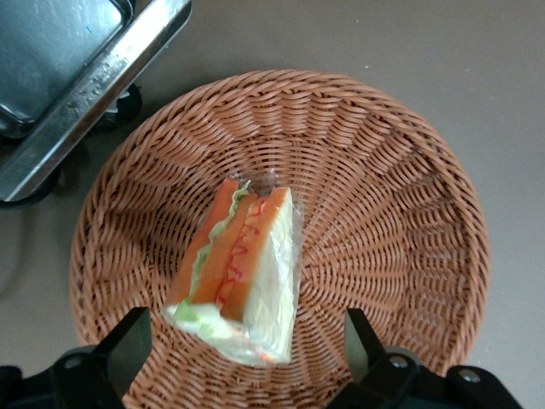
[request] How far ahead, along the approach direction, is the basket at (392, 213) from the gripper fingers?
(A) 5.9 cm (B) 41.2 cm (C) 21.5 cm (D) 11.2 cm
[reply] D
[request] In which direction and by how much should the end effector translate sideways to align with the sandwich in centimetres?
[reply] 0.4 cm to the left
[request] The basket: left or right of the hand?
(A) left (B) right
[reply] B
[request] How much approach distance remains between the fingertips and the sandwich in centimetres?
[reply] 0.6 cm
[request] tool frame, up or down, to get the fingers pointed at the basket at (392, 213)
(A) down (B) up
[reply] B
